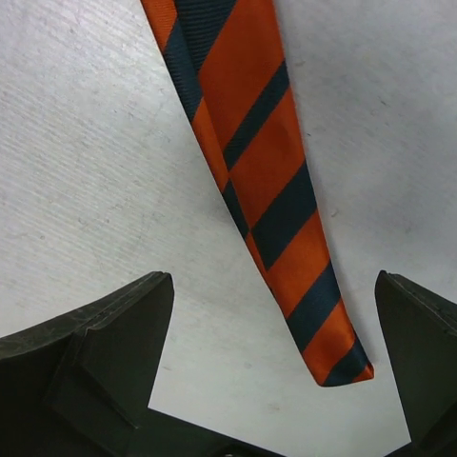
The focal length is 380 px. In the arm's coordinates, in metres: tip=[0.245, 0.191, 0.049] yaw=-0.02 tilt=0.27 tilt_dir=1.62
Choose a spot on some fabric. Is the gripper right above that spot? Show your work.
Fabric: pixel (220, 45)
Where the gripper would land: (269, 225)
Gap right in the image ≈ -0.018 m
Gap up in the image ≈ 0.078 m
Image right, in the arm's axes = (cos(yaw), sin(yaw)) = (cos(-0.02), sin(-0.02)) = (1.000, -0.020)
Image up, in the arm's axes = (-sin(yaw), cos(yaw)) = (0.020, 1.000)
Move = gap right · image right + gap up · image up = -0.018 · (1.000, -0.020) + 0.078 · (0.020, 1.000) = (-0.016, 0.078) m
Goal = tip + move = (0.245, 0.191) + (-0.016, 0.078) = (0.229, 0.269) m
Distance to move = √((-0.016)² + 0.078²) = 0.080 m
Lined up (within 0.02 m)? 0.080 ≥ 0.02, so no
